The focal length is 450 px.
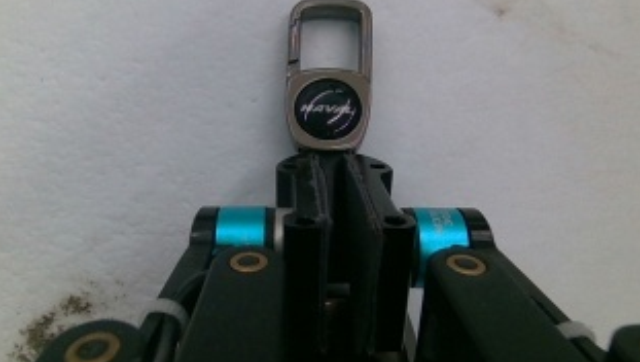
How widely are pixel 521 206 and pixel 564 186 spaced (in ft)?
0.04

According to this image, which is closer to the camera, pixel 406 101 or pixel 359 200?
pixel 359 200

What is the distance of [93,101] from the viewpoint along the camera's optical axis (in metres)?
0.11

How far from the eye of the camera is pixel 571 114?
0.13 m

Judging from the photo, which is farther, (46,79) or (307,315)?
(46,79)

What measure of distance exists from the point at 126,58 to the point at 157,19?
1.3cm

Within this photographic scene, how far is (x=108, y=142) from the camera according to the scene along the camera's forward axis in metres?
0.11

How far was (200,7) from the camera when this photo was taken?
0.12 metres

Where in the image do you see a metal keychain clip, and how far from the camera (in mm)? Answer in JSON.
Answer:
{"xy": [328, 79], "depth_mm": 91}

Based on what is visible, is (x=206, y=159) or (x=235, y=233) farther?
(x=206, y=159)

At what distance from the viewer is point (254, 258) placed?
7.3 cm

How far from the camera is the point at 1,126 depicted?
4.28 inches

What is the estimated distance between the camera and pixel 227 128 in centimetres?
11.5

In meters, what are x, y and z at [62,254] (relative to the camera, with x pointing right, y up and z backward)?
(-0.065, -0.018, -0.108)

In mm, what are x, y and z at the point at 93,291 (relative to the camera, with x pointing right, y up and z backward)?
(-57, -28, -108)

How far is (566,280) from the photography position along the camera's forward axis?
12.2cm

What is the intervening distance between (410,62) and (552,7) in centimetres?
4.5

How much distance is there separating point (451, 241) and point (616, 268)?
0.07 meters
